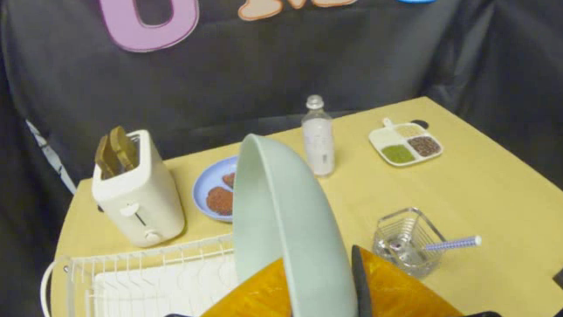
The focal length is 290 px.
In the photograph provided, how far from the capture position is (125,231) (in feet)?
1.54

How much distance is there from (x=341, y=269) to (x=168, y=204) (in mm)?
466

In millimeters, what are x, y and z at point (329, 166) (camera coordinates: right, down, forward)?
(101, 20, 603)

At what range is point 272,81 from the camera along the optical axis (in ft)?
2.71

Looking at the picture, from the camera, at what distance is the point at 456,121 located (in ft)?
2.43

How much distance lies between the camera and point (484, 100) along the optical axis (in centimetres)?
96.7

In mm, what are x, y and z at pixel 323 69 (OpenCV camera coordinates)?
(121, -312, 827)

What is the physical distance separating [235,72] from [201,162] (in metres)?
0.30

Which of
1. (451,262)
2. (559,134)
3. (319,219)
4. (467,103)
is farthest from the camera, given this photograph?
(467,103)

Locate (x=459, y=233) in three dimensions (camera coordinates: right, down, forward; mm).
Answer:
(316, 166, 433)

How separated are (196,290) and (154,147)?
0.33 m

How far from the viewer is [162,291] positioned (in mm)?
414

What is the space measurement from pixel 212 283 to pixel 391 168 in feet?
1.52

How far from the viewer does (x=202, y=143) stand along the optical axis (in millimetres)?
919

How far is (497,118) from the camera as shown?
0.94m

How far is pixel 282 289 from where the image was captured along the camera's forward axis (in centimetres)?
10.2

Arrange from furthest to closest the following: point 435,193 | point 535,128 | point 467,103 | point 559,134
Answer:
point 467,103 → point 535,128 → point 559,134 → point 435,193

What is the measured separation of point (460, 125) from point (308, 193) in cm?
80.4

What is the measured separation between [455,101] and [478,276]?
83.7 centimetres

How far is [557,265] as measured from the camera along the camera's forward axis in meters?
0.29

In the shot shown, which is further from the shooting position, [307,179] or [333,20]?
[333,20]
